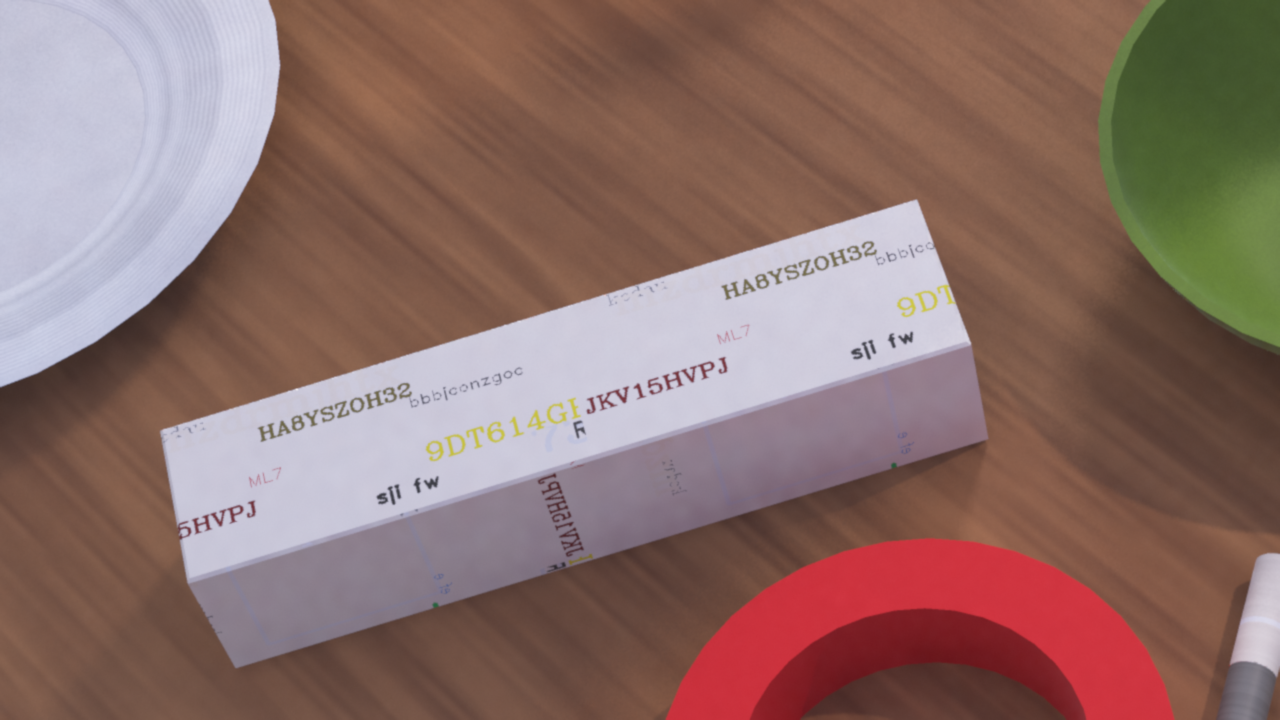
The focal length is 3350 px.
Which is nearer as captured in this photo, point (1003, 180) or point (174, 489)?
point (174, 489)

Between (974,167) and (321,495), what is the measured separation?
0.19 meters

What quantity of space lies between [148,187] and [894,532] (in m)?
0.23

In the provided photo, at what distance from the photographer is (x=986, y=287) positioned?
0.81m

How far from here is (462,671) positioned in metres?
0.78

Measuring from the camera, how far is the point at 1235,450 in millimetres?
773

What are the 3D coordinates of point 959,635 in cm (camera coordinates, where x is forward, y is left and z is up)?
(74.4, -7.1, -6.1)

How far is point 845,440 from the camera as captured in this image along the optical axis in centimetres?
77.4

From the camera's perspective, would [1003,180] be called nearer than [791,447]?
No

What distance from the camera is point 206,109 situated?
2.880 feet

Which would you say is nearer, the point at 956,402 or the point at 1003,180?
the point at 956,402

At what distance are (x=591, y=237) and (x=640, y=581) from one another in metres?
0.10

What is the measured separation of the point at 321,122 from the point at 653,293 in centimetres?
14.3

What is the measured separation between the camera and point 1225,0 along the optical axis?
2.672ft

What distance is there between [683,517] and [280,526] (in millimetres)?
94

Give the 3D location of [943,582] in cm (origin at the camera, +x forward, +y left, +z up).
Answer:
(73.9, -6.7, -4.9)

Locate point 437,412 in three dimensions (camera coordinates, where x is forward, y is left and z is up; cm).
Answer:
(77.2, 4.7, -1.2)

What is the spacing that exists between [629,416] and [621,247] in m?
0.09

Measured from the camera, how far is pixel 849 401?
762 mm

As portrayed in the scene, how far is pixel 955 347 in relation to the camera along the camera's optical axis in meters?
0.76

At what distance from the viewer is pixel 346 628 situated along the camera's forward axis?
0.79 meters
